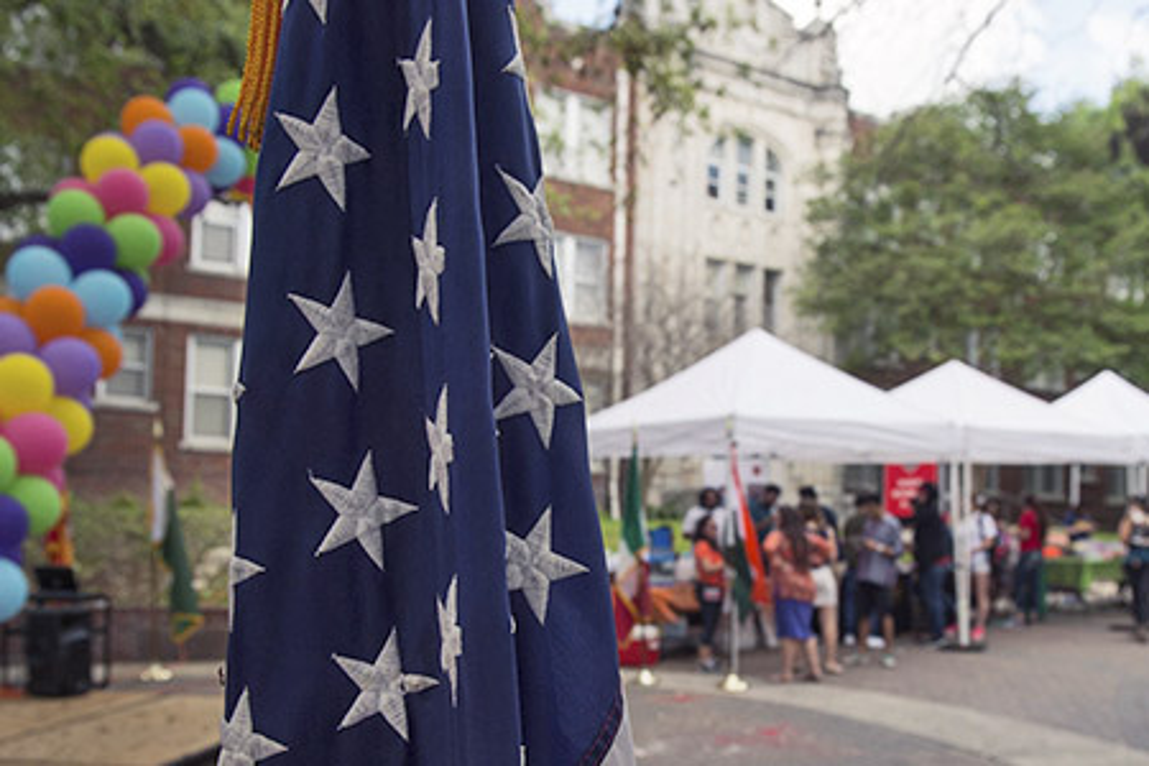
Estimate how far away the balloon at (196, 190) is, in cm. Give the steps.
Edge pixels: (194, 171), (190, 217)
True size ≈ 36.4 cm
Size in the image = √((194 − 190)² + (217 − 171)²) = 46 px
Focal length ≈ 1150 px
Distance = focal length × true size ÷ size in the image = 1150 × 36.4 ÷ 46 = 910.0 cm
